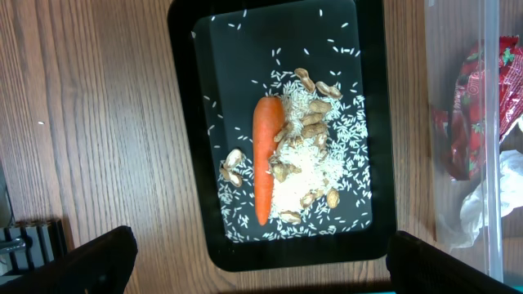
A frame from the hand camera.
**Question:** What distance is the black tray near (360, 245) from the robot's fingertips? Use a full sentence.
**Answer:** The black tray near (360, 245) is located 0.240 m from the end effector's fingertips.

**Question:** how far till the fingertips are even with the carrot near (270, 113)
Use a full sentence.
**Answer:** Depth-wise, along the approach, the carrot near (270, 113) lies in front of the fingers by 0.173 m.

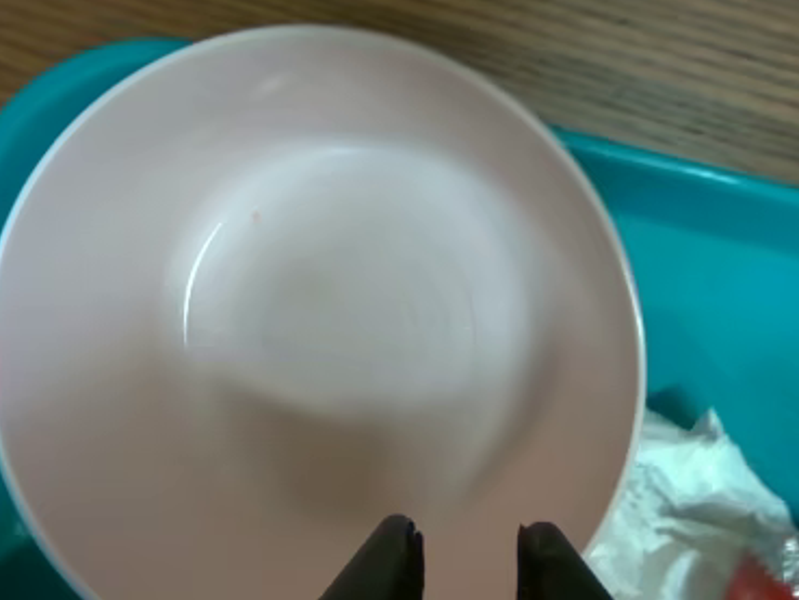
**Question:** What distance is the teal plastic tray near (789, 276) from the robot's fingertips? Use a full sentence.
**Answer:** The teal plastic tray near (789, 276) is located 0.120 m from the end effector's fingertips.

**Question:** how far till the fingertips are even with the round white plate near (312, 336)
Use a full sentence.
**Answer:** Depth-wise, along the approach, the round white plate near (312, 336) lies in front of the fingers by 0.076 m.

